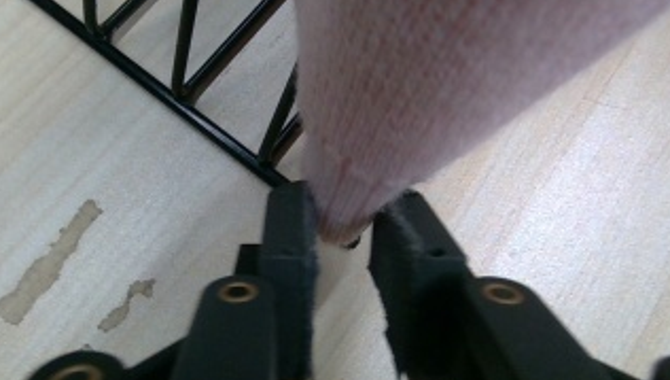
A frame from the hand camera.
If I'm looking through this camera, how far away is the pink knitted cloth at [446, 54]? Use a full sentence.

Measured from the camera, the pink knitted cloth at [446, 54] is 0.053m away.

If I'm looking through this camera, how far away is pixel [647, 272]? Use a full sentence.

Measured from the camera, pixel [647, 272] is 0.143m away.

If I'm looking through this camera, how far away is pixel [134, 213]? Use a full sentence.

Measured from the camera, pixel [134, 213] is 0.128m away.

If I'm looking through this camera, how far away is pixel [187, 247]? Use a full sentence.

Measured from the camera, pixel [187, 247] is 0.128m away.

If I'm looking through this camera, how far away is pixel [448, 187]? Use a full sentence.

Measured from the camera, pixel [448, 187] is 0.141m away.

If I'm looking through this camera, how far away is pixel [560, 132]? Use a full sentence.

Measured from the camera, pixel [560, 132] is 0.149m away.

the depth at pixel [473, 298]? Use a full sentence.

From the lens, pixel [473, 298] is about 0.070m away.

